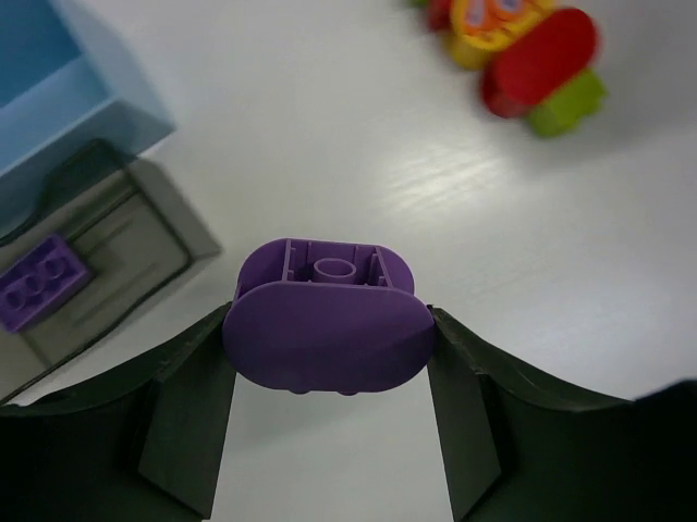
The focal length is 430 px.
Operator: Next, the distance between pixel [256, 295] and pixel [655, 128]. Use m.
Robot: Looks like 0.282 m.
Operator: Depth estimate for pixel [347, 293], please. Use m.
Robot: It's roughly 0.117 m from the lens.
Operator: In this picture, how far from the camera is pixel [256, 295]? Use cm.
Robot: 11.5 cm from the camera.
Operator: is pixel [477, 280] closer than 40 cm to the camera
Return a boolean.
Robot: True
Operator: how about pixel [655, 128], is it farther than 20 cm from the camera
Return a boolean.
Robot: True
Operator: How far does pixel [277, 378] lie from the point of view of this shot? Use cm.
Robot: Around 12.9 cm.
